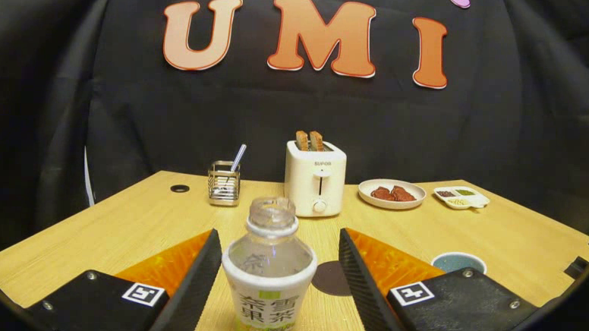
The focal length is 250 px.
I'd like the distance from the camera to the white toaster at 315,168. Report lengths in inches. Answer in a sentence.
The white toaster at 315,168 appears at a camera distance of 19.0 inches.
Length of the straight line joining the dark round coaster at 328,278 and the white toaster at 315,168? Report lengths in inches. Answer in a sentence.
Taking depth into account, the dark round coaster at 328,278 and the white toaster at 315,168 are 9.8 inches apart.
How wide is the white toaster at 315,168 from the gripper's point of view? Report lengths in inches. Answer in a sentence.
To fit around the white toaster at 315,168, the fingers should spread 4.9 inches.
